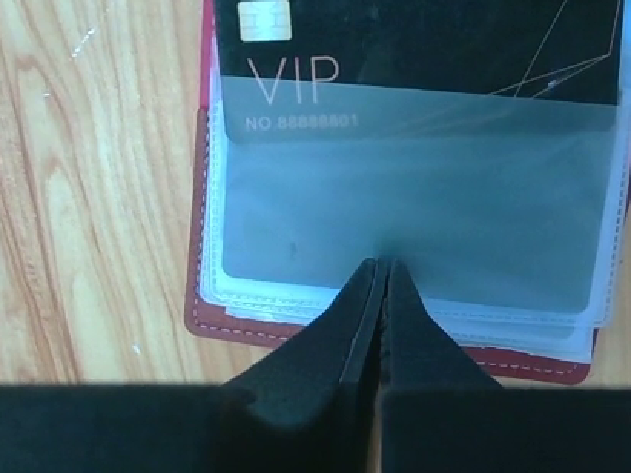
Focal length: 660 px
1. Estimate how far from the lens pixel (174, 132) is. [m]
0.162 meters
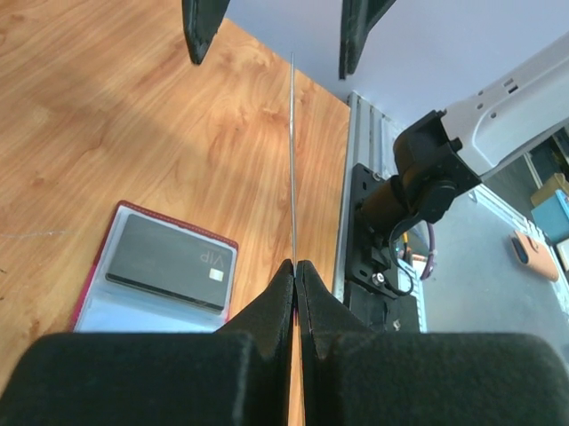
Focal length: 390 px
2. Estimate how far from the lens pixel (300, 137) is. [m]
0.504 meters
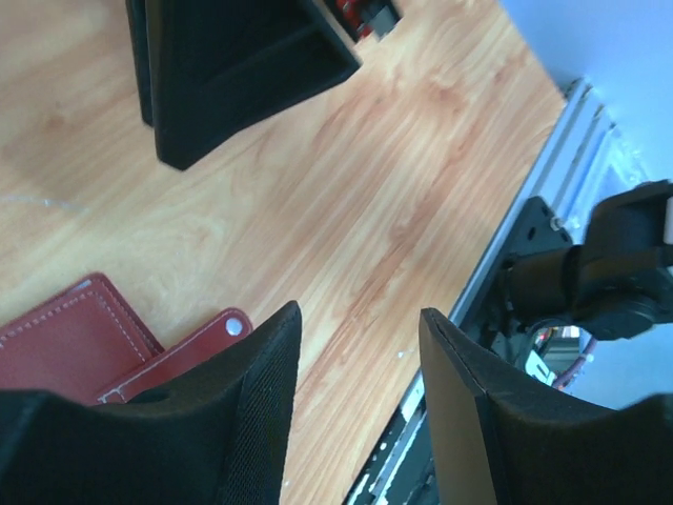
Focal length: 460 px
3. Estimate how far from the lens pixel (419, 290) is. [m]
0.335 meters
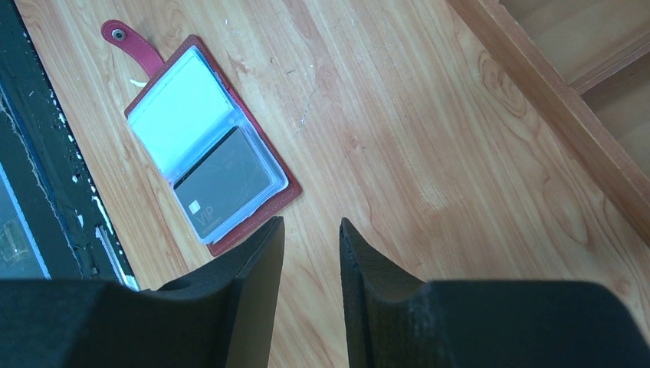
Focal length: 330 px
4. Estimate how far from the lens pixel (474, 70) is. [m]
0.204 meters
